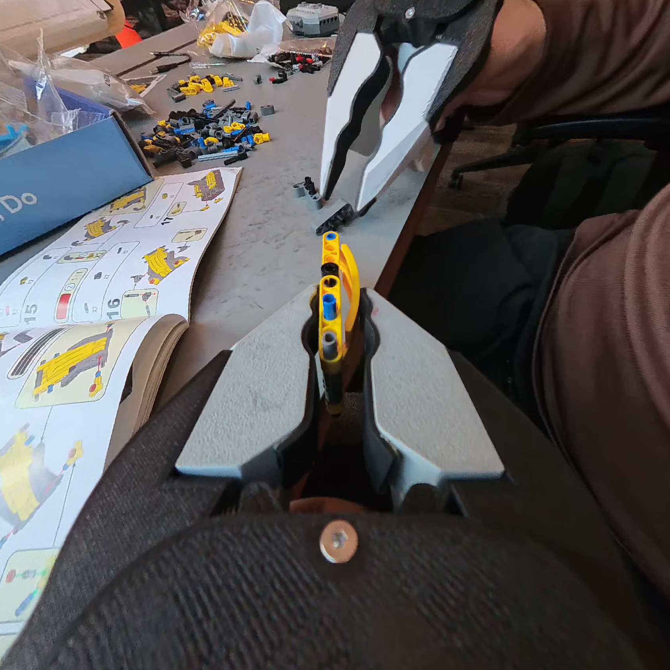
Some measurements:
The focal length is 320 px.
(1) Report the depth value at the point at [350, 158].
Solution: About 0.28 m from the camera.
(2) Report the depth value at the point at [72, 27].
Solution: About 0.44 m from the camera.
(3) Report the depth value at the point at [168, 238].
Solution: About 0.23 m from the camera.
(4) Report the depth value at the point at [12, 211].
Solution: About 0.23 m from the camera.
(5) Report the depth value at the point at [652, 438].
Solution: About 0.16 m from the camera.
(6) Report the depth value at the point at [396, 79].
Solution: About 0.21 m from the camera.
